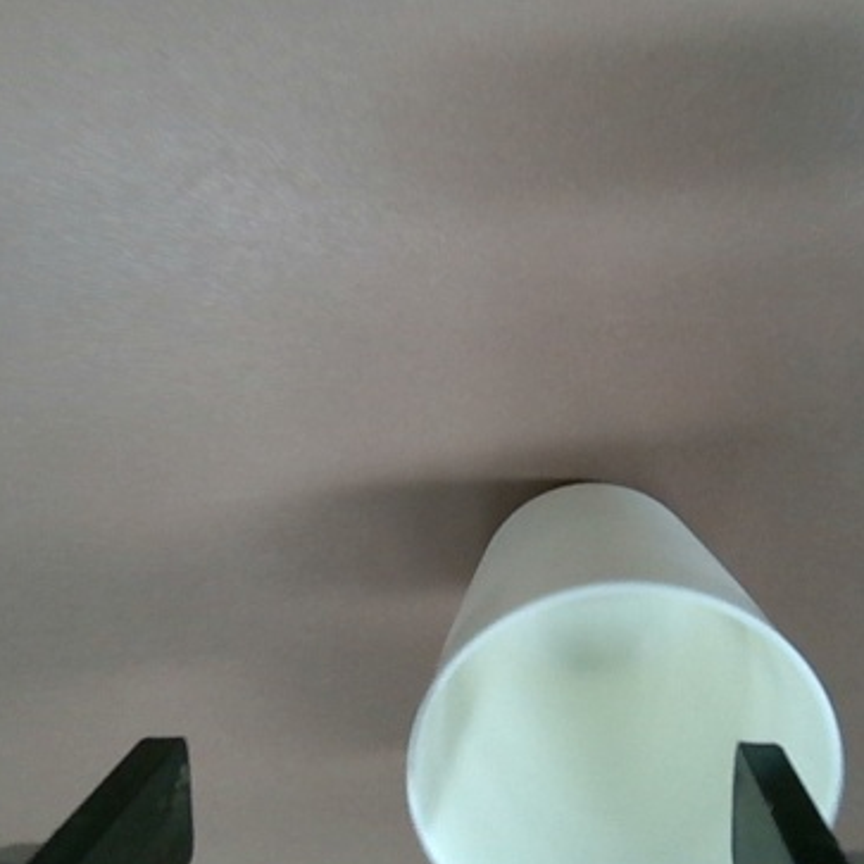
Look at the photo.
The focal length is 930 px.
### Depth reading at the cup?
Roughly 20.0 centimetres

### how much to move the arm left or right and up or down so it lines up with the cup
2.4 centimetres to the right and 2.3 centimetres down

